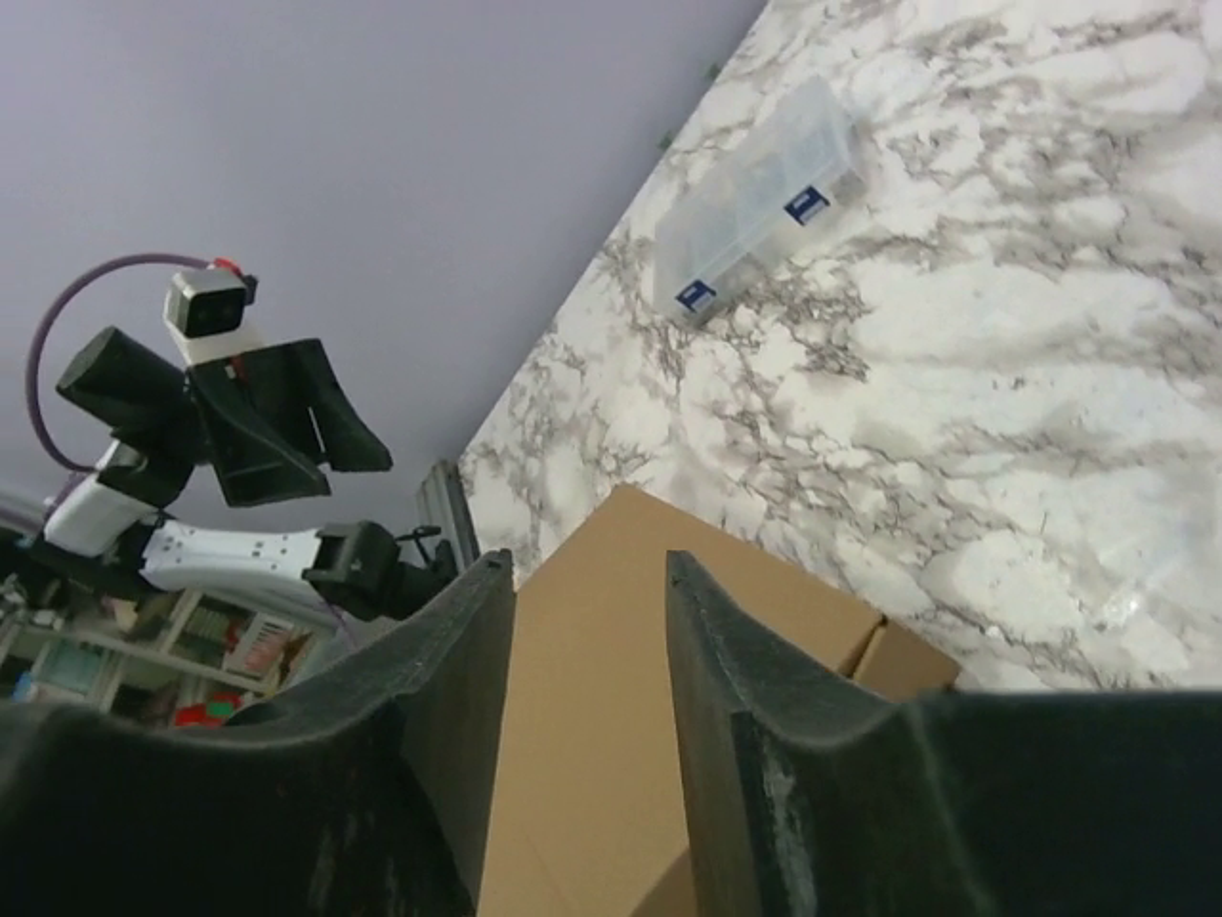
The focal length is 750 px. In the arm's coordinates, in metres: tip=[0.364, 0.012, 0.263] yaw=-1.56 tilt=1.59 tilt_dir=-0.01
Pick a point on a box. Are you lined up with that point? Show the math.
Box: at (587, 835)
Going straight down, the gripper lands at: (1130, 818)
Gap right in the image: about -0.187 m
Gap up in the image: about 0.015 m, after correcting for the viewing angle (in raw pixels, the point is below the landing spot)
Image right, in the arm's axes = (cos(yaw), sin(yaw)) = (cos(-1.56), sin(-1.56)) = (0.011, -1.000)
Image up, in the arm's axes = (-sin(yaw), cos(yaw)) = (1.000, 0.011)
Move = gap right * image right + gap up * image up = -0.187 * (0.011, -1.000) + 0.015 * (1.000, 0.011) = (0.013, 0.187) m
Goal = tip + move = (0.364, 0.012) + (0.013, 0.187) = (0.377, 0.199) m
Length of the move = sqrt(0.013^2 + 0.187^2) = 0.187 m
Lined up (within 0.02 m)? 0.187 >= 0.02, so no
